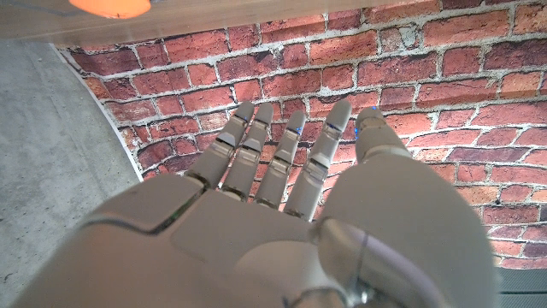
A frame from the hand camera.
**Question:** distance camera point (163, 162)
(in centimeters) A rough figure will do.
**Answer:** I'd estimate 71 cm.

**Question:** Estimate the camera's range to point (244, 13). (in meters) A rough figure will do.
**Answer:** Roughly 0.42 m from the viewpoint.

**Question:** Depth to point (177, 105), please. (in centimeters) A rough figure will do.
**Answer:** It's about 66 cm away.

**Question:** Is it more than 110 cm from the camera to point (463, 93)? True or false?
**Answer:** false

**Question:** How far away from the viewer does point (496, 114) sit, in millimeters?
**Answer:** About 505 mm.

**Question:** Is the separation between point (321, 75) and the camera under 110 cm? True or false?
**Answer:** true

